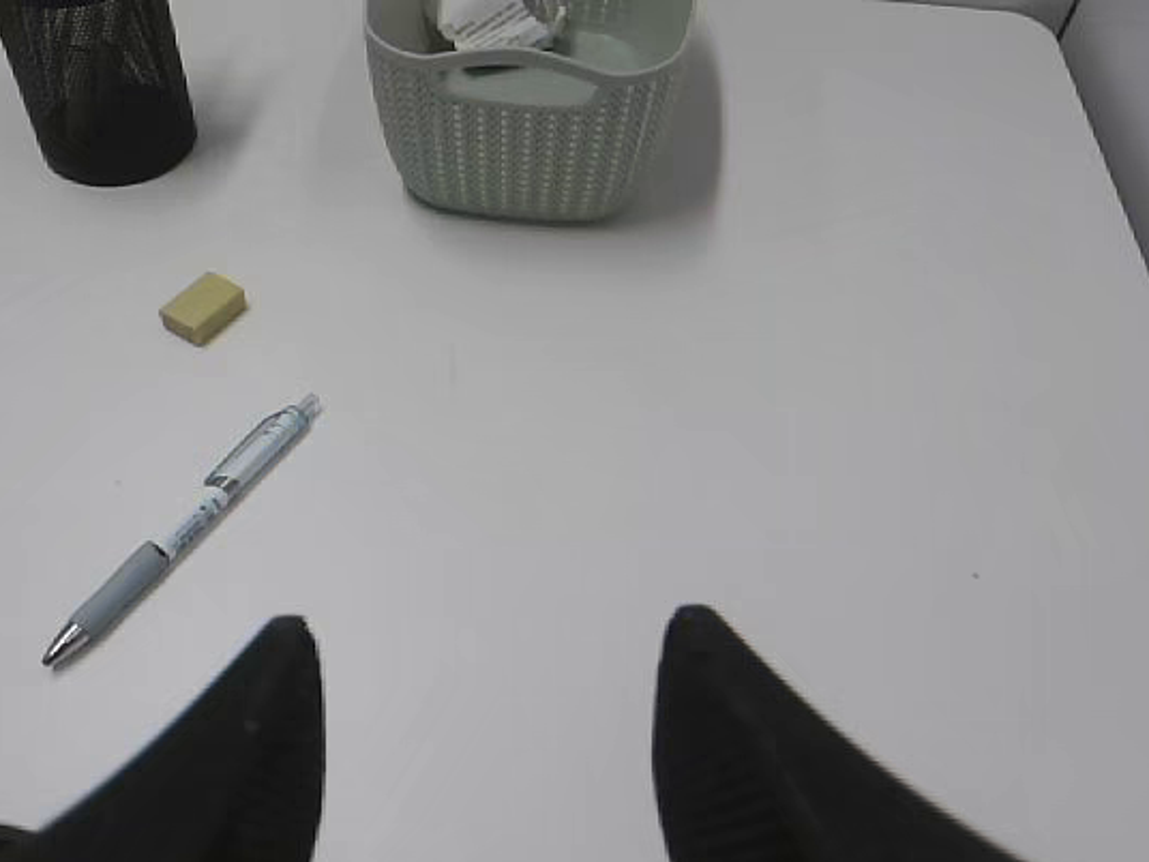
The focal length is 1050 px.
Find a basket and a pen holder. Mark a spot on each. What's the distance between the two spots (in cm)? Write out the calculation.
Basket: at (498, 134), depth ≈ 47.2 cm
Pen holder: at (95, 63), depth ≈ 48.9 cm
Gap across the image ≈ 18.9 cm
Depth gap = 48.9 - 47.2 = 1.7 cm
Distance = √(gap across the image² + depth gap²) = √(18.9² + 1.7²) = 19.0 cm
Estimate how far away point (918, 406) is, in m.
0.452
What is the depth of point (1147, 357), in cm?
47.3
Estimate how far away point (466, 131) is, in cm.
47.5
